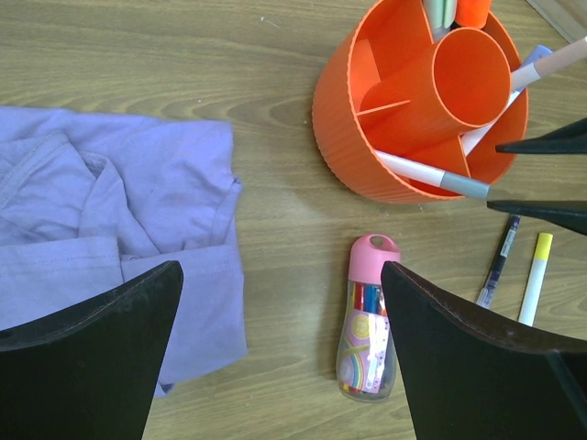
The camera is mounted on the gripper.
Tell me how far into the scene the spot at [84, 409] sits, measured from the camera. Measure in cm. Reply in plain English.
Along the camera's viewing axis, the spot at [84, 409] is 8.3 cm out.

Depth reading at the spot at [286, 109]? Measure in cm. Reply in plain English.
The depth of the spot at [286, 109] is 31.0 cm.

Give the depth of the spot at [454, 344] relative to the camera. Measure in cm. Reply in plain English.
The scene depth at the spot at [454, 344] is 8.3 cm.

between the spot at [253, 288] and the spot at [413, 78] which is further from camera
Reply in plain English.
Depth comparison of the spot at [253, 288] and the spot at [413, 78]: the farther is the spot at [253, 288].

